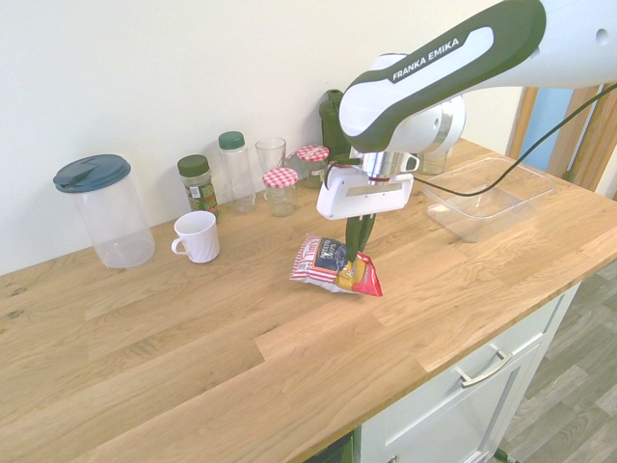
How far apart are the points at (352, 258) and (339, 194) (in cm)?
15.4
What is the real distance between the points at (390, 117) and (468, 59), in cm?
10.1
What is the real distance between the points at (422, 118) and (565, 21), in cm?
17.9
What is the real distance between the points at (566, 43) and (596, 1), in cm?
3.2
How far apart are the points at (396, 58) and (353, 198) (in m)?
0.21
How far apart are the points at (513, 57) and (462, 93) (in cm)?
5.8
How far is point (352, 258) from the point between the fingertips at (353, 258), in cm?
1.4
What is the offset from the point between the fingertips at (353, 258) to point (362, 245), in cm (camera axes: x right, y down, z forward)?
1.6, -2.4, -1.6
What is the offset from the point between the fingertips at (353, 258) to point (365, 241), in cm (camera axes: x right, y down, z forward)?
2.1, -3.1, -1.6
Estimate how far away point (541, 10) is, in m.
0.32
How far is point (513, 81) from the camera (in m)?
0.35
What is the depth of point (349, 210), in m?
0.62
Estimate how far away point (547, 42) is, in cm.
32.0
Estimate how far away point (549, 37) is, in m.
0.32
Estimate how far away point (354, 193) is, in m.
0.62
